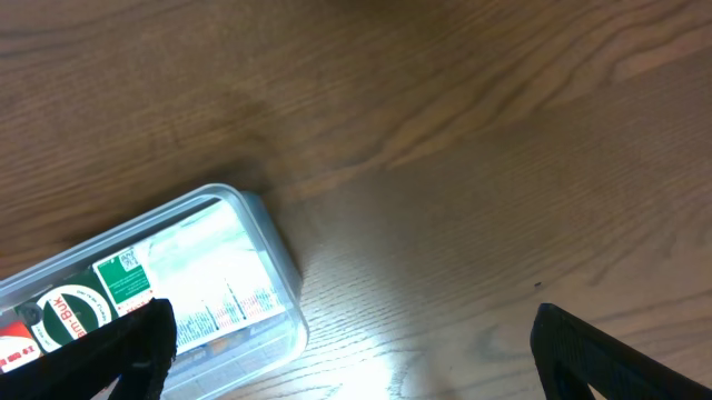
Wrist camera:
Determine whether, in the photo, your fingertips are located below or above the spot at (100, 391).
Above
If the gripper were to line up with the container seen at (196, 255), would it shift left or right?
Left
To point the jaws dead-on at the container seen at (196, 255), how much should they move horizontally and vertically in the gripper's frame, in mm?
Left by 120 millimeters, then down by 81 millimeters
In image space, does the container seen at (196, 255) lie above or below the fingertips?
Above
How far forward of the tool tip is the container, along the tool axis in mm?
About 158 millimeters
